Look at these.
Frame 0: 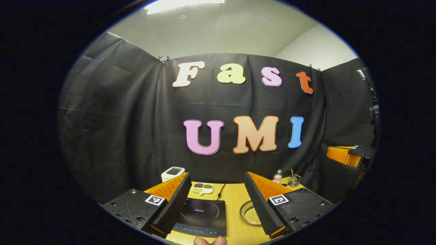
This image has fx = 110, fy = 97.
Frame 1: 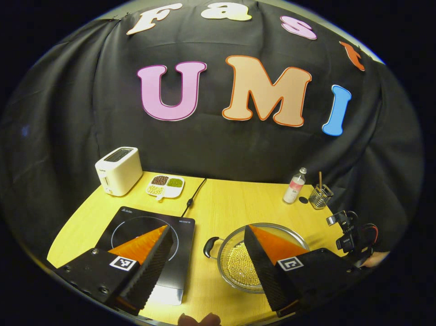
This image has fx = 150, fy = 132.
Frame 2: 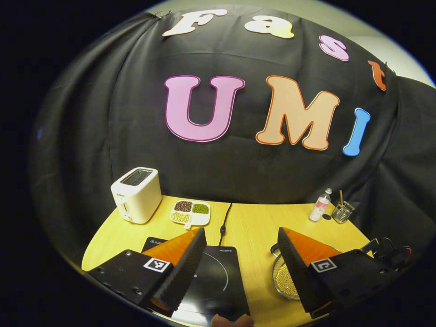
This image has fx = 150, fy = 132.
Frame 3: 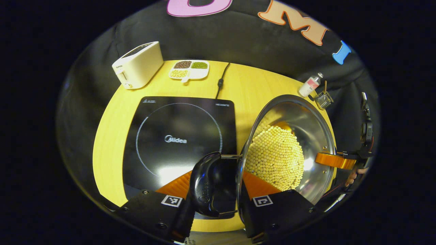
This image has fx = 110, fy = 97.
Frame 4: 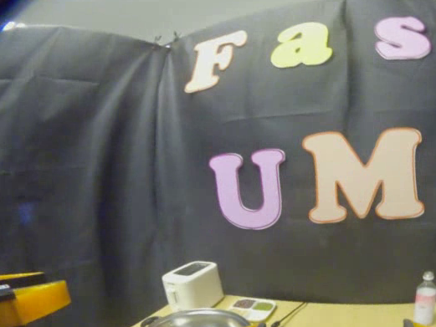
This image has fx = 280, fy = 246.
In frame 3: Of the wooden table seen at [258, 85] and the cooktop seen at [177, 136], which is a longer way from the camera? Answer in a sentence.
The wooden table is the more distant one.
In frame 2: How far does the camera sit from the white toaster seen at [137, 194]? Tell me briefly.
406 mm, roughly.
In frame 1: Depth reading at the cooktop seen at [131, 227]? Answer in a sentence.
The cooktop seen at [131, 227] sits about 333 mm away.
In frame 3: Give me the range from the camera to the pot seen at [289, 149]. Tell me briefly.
Roughly 185 mm.
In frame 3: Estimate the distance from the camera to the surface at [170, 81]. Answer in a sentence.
It's about 352 mm away.
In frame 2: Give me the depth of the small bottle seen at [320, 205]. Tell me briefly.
Somewhere near 472 mm.
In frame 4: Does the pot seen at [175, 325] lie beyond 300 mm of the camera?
yes
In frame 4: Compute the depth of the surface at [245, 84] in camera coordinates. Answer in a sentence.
It's 1059 mm away.
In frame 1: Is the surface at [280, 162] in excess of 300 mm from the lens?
yes
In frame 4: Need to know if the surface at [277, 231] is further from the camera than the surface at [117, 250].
no
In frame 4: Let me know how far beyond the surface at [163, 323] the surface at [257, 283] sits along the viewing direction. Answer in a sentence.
I'd say 338 mm.
